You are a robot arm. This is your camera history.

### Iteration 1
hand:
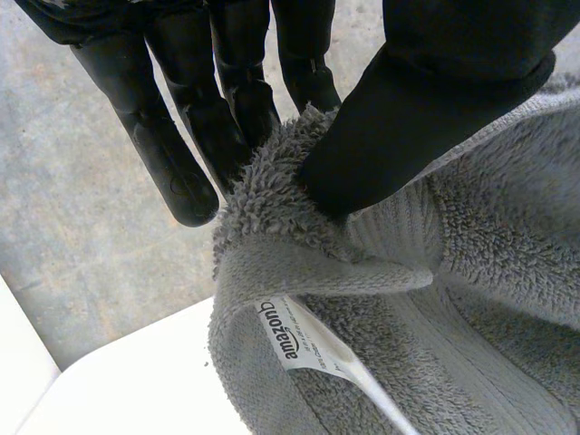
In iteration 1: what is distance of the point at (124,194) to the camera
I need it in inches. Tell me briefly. Somewhere near 21.8 inches.

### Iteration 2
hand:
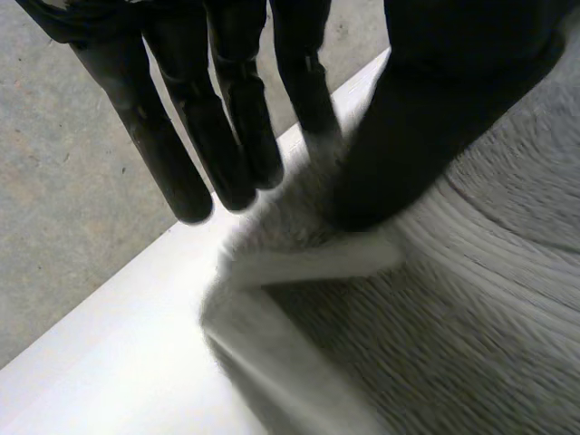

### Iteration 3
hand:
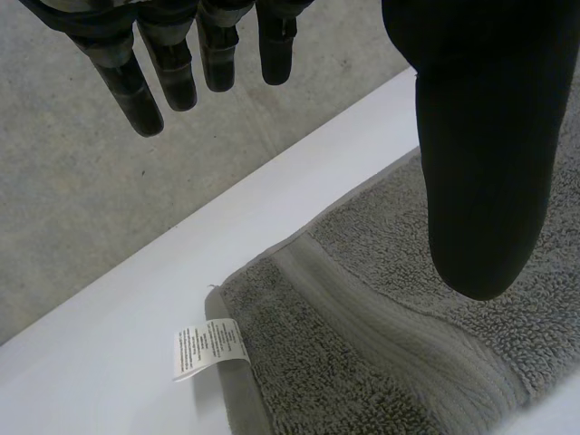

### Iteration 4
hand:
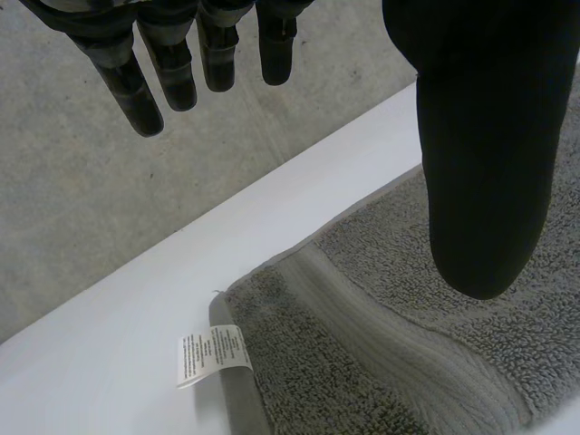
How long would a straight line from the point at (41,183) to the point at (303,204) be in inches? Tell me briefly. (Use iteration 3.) Somewhere around 15.0 inches.
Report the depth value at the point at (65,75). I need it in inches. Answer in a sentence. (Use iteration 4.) Its depth is about 19.6 inches.

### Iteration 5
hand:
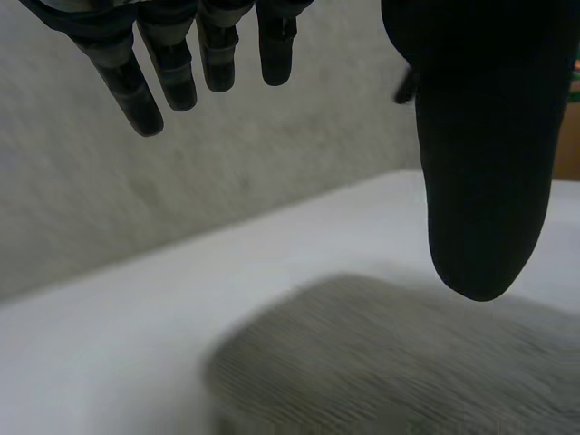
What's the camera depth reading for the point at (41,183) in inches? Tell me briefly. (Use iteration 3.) About 20.1 inches from the camera.
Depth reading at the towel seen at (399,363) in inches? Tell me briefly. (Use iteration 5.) Approximately 10.9 inches.
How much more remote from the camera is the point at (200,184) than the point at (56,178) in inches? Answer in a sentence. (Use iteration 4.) I'd say 3.4 inches.
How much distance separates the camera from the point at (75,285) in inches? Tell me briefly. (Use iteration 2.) Estimated at 18.4 inches.
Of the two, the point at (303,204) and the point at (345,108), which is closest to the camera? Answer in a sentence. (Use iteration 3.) Pretty sure it's the point at (303,204).
